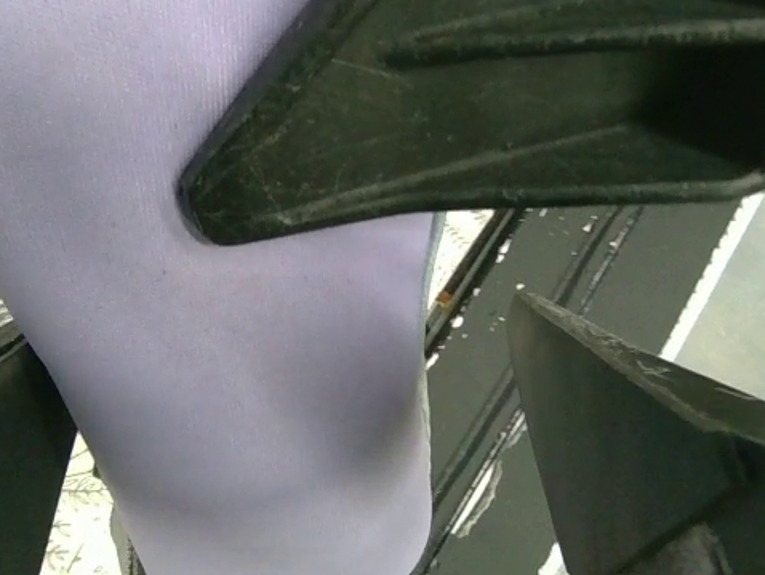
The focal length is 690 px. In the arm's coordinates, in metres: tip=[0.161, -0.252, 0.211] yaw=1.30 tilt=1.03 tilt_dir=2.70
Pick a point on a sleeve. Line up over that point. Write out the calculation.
Sleeve: at (159, 229)
Where the gripper would land: (302, 308)
Gap right in the picture ~ -0.033 m
Gap up in the picture ~ 0.011 m
Picture right, in the arm's axes = (cos(yaw), sin(yaw)) = (cos(1.30), sin(1.30)) = (0.267, 0.964)
Picture up, in the arm's axes = (-sin(yaw), cos(yaw)) = (-0.964, 0.267)
Move = gap right * picture right + gap up * picture up = -0.033 * (0.267, 0.964) + 0.011 * (-0.964, 0.267) = (-0.019, -0.029) m
Target = tip + move = (0.161, -0.252) + (-0.019, -0.029) = (0.142, -0.281) m
Length of the move = sqrt((-0.019)**2 + (-0.029)**2) = 0.035 m
Already lined up (within 0.02 m)? 0.035 >= 0.02, so no
